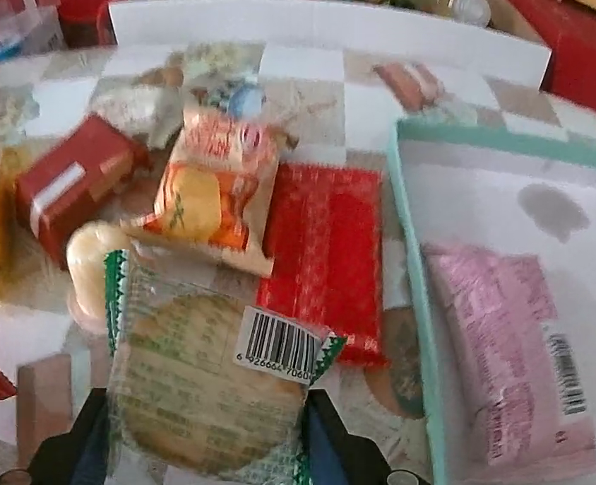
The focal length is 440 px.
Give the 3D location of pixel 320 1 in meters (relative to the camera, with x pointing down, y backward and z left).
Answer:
(-0.202, -0.329, -0.028)

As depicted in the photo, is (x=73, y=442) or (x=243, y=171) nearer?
(x=73, y=442)

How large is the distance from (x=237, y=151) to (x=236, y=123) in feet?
0.065

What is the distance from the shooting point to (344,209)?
219mm

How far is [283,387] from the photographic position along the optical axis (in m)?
0.109

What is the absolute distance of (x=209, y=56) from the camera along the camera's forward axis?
1.024 ft

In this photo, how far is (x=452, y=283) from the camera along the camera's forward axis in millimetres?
175

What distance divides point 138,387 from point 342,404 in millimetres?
94

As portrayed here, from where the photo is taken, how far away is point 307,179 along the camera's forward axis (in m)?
0.233

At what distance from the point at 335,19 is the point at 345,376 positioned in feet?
0.959

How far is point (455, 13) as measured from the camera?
0.396m

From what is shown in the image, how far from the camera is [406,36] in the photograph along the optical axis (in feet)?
1.114

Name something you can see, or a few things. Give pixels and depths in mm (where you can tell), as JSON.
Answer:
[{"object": "pink packet", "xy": [514, 358], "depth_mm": 142}, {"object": "clear-wrapped round cracker", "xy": [203, 387]}]

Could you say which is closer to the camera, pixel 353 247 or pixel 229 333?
pixel 229 333

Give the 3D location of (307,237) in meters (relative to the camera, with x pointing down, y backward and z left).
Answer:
(-0.002, -0.206, -0.005)

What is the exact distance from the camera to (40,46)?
0.405m

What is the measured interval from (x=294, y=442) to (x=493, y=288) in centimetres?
10.3

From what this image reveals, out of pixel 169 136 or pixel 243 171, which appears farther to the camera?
pixel 169 136
